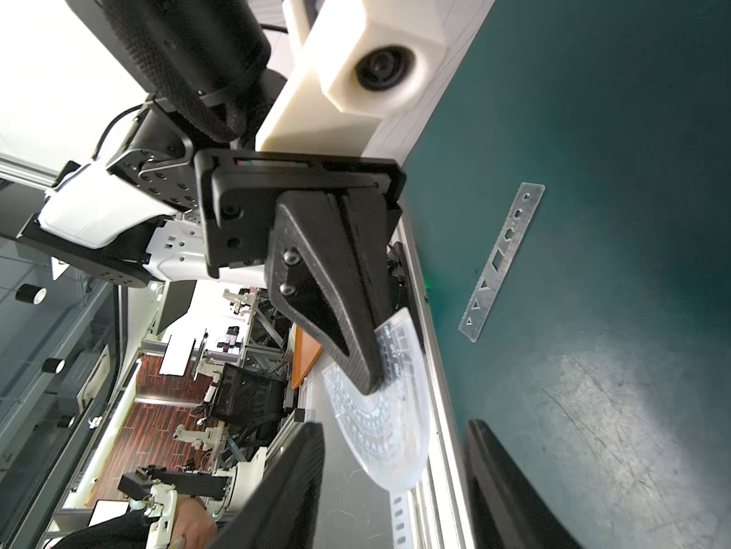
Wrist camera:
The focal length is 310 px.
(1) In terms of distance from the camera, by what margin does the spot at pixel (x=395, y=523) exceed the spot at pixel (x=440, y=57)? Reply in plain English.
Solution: 242 mm behind.
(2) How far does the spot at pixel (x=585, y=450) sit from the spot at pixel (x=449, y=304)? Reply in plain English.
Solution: Just about 186 mm.
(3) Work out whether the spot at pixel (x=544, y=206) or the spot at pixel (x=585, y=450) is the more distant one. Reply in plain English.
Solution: Farther: the spot at pixel (x=544, y=206)
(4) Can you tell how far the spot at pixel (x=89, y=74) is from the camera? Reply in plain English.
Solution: Approximately 543 mm.
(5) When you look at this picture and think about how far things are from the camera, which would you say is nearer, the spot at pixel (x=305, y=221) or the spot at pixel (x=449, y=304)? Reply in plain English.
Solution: Pretty sure it's the spot at pixel (x=305, y=221).
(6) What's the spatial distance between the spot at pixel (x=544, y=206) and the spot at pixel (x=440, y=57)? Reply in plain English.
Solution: Approximately 235 mm.
